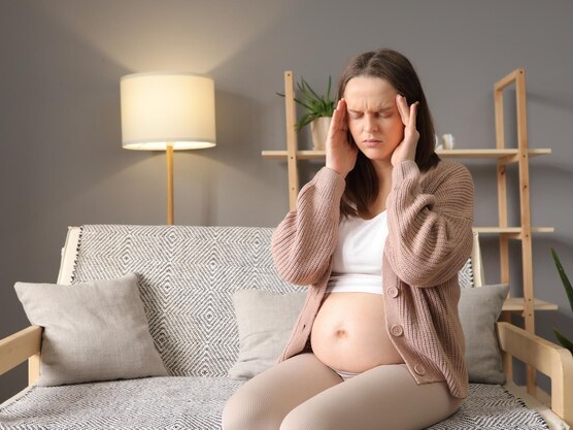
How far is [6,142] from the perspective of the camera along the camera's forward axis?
3.59 m

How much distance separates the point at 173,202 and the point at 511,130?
1569 millimetres

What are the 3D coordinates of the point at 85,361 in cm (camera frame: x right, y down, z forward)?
(-58, 42, 229)

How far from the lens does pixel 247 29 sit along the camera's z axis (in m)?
3.63

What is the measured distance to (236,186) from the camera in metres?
3.64

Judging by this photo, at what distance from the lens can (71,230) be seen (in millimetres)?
2642

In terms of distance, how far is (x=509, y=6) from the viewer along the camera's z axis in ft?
11.9

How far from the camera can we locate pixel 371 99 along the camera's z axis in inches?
70.8

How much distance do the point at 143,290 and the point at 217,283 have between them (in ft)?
0.77

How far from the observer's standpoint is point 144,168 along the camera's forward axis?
3634 millimetres

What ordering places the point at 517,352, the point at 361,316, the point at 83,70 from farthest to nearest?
1. the point at 83,70
2. the point at 517,352
3. the point at 361,316

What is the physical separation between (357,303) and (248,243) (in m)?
0.89

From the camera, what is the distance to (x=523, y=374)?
3610mm

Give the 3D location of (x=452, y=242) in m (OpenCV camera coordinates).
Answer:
(0.35, 0.06, 1.66)

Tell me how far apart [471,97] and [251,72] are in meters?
1.01

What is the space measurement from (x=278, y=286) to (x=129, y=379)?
54 centimetres

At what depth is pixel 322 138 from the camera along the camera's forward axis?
337 cm

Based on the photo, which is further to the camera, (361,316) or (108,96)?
(108,96)

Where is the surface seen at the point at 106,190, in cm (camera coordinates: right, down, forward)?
(-81, -11, 362)

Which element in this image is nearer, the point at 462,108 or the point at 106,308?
the point at 106,308

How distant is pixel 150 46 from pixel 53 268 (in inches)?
43.1

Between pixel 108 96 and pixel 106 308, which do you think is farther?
pixel 108 96

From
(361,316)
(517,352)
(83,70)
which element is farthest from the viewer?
(83,70)
